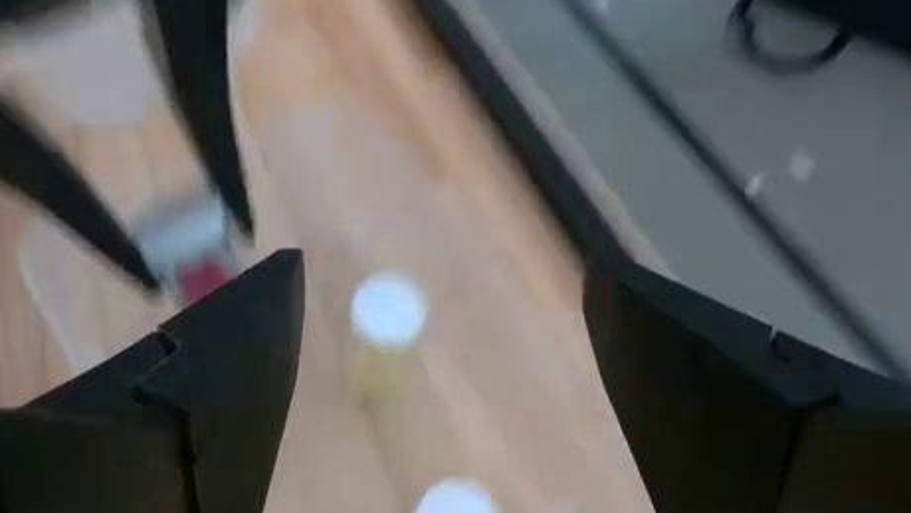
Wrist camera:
Give the straight-line distance between the white cap at pixel [389, 300] and the tool tip.
Answer:
12.8 cm
